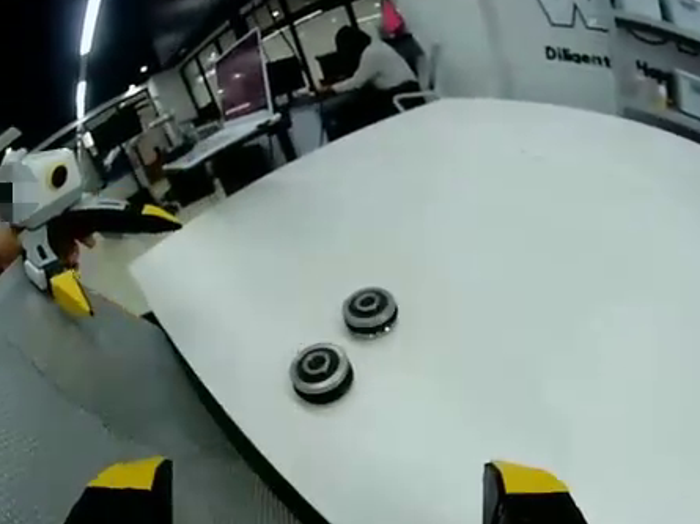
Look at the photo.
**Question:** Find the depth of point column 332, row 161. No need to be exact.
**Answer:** 67cm

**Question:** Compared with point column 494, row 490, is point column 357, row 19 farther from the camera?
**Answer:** Yes

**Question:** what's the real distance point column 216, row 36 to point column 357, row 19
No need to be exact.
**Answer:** 257cm

